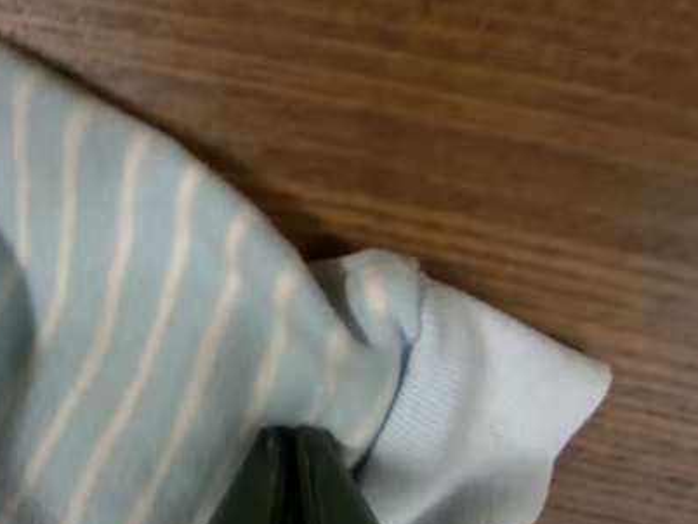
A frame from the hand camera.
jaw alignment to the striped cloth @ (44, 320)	Left 46 mm and up 18 mm.
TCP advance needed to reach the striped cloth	13 mm.
